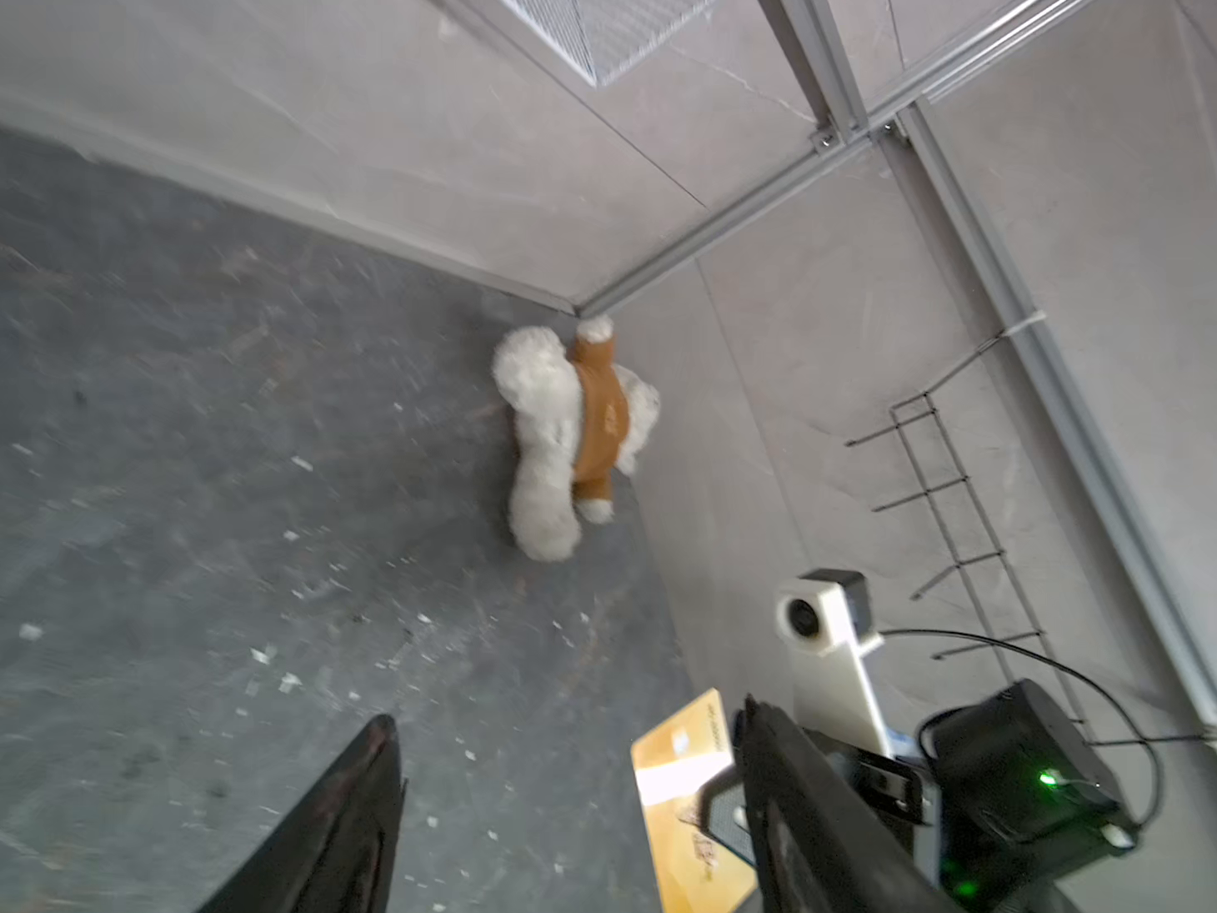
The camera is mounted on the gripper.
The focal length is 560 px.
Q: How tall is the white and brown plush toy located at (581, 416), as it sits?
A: Around 11.9 cm.
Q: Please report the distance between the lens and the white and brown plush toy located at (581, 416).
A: Around 59.1 cm.
